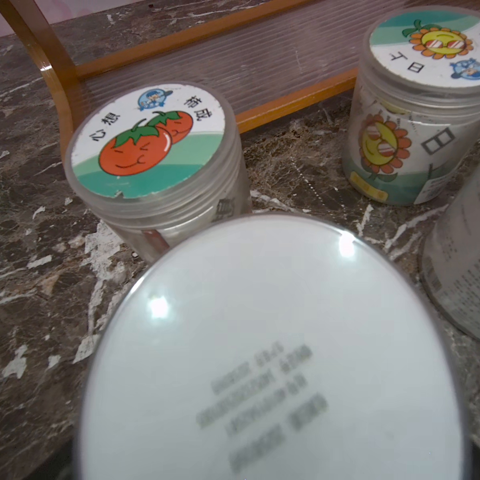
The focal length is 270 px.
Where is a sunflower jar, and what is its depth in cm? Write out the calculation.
Location: (443, 59)
Edges: (359, 57), (476, 138)
Size in pixels = sqrt((476 - 359)^2 + (138 - 57)^2) = 142 px
True size ≈ 8.0 cm
Distance from the camera = focal length * true size / size in pixels = 270 * 8.0 / 142 = 15.2 cm
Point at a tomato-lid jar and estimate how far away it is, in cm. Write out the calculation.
Location: (155, 159)
Edges: (86, 204), (236, 126)
Size in pixels = sqrt((236 - 86)^2 + (204 - 126)^2) = 169 px
True size ≈ 7.4 cm
Distance from the camera = focal length * true size / size in pixels = 270 * 7.4 / 169 = 11.8 cm
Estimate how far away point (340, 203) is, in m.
0.206
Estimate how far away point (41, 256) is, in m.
0.206
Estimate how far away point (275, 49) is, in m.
0.310
